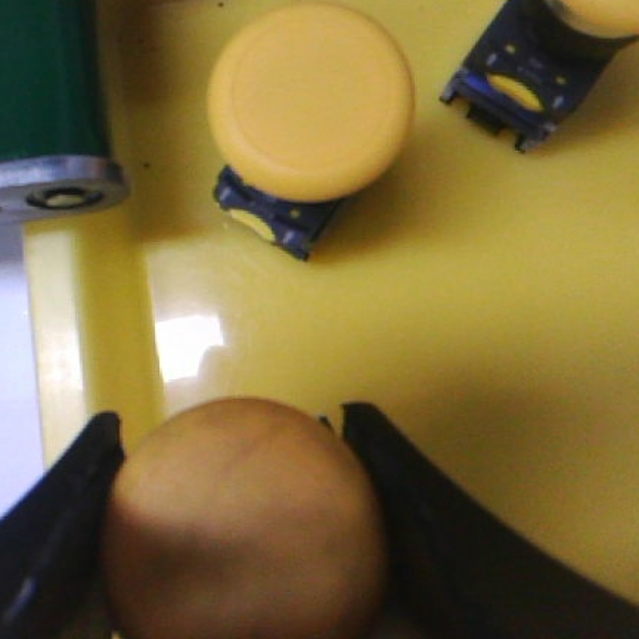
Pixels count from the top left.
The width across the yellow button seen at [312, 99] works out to 4cm.
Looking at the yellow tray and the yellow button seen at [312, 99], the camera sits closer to the yellow button.
